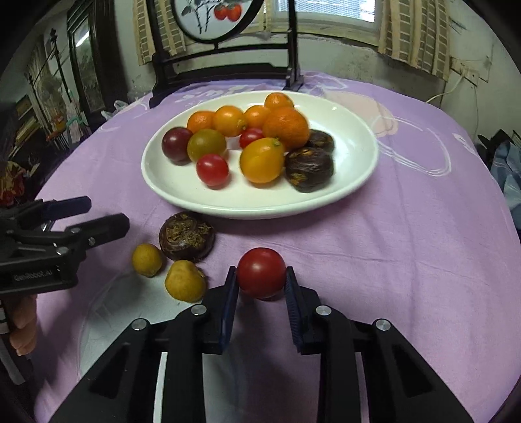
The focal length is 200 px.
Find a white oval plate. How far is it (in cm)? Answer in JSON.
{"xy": [347, 162], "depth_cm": 18.4}
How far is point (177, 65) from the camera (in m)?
0.867
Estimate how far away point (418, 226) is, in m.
0.142
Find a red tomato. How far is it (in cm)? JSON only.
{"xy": [261, 272], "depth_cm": 10.1}
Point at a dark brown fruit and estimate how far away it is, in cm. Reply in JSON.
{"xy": [186, 236], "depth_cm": 13.2}
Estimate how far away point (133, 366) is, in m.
0.041
